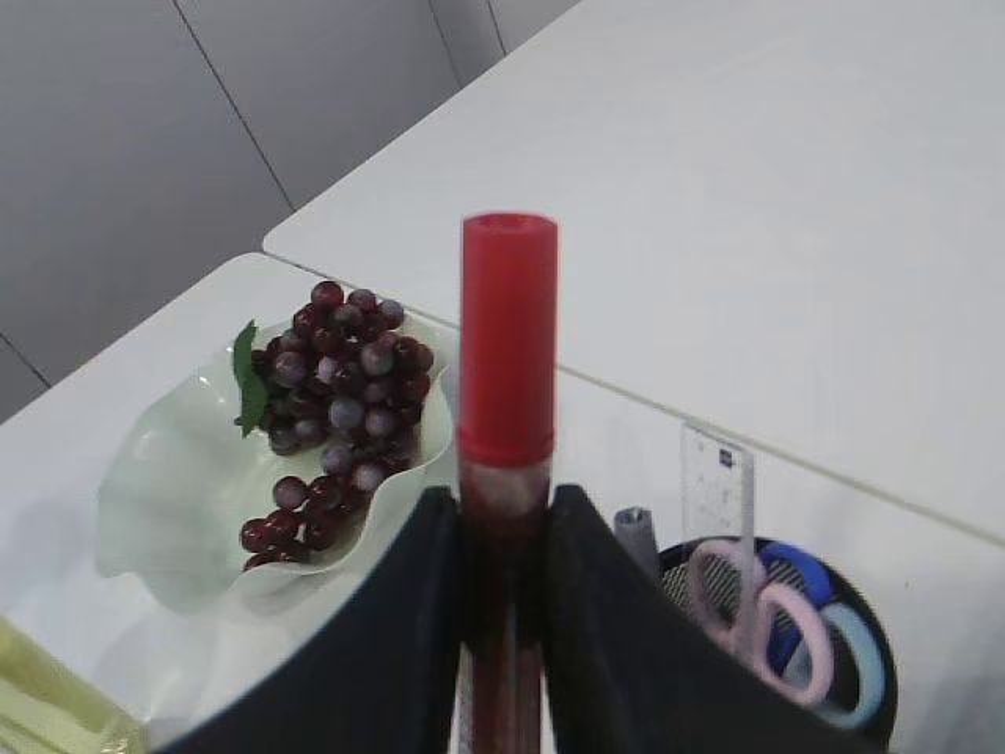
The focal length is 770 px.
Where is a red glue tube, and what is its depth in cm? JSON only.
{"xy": [511, 250], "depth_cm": 9.4}
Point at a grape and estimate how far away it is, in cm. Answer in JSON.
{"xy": [253, 533], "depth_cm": 42.0}
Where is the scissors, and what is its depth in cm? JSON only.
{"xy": [773, 597], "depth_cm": 22.2}
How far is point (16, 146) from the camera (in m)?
0.95
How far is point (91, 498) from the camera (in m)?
0.54
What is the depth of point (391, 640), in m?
0.08
